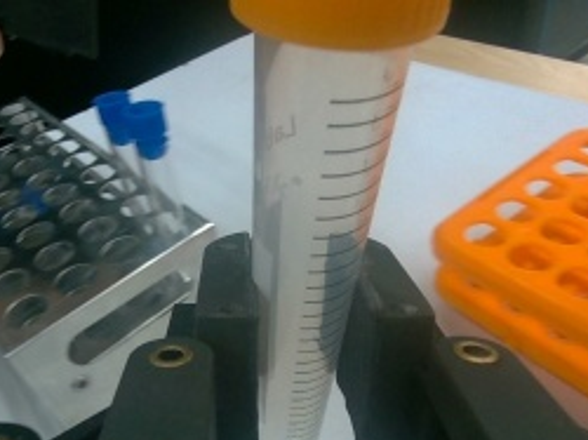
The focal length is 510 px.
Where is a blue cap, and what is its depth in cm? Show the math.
Pixel: (144, 111)
Edge pixels: (142, 101), (152, 159)
Size in the image = sqrt((152 - 142)**2 + (159 - 101)**2) = 59 px
Physical size ~ 2.3 cm
Depth = focal length * physical size / size in the image = 510 * 2.3 / 59 = 19.9 cm
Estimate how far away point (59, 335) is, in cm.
20.5
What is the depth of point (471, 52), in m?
0.508
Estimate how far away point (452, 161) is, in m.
0.355
